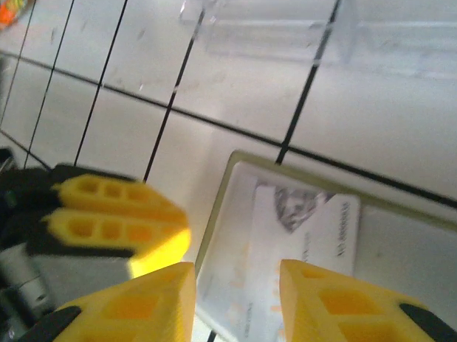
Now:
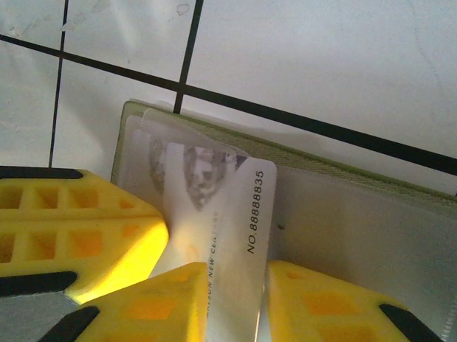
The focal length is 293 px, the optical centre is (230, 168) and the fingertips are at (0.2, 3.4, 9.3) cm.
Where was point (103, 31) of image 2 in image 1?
[215, 97]
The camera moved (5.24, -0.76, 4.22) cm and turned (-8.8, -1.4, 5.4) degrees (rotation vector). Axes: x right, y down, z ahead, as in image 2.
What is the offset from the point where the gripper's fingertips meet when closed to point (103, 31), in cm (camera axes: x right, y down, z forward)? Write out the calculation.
Match in image 1: (215, 97)
Lens distortion: small
Corrected for the turn = (215, 97) rotated by (8.8, 1.4, -5.4) degrees = (212, 49)
Parallax in x = 212 - 103 = 109 px
Pixels from centre = 212 - 230 = -18 px
Depth = (focal length · move right - pixels from centre · move ahead) / parallax = (293 · 5.24 - (-18) · 4.22) / 109 = (1535.32 - (-75.96)) / 109 = 1611.28 / 109 = 14.8 cm
Right of the camera = (x - centre x) · depth / focal length = (103 - 230) · 14.8 / 293 = -6.4 cm
Down from the camera = (y - centre y) · depth / focal length = (31 - 168) · 14.8 / 293 = -6.9 cm
Offset = (right, down, depth) - fingertips = (-6.4, -6.9, 14.8) - (0.2, 3.4, 9.3) = (-6.6, -10.3, 5.5) cm
Between the fingers? no
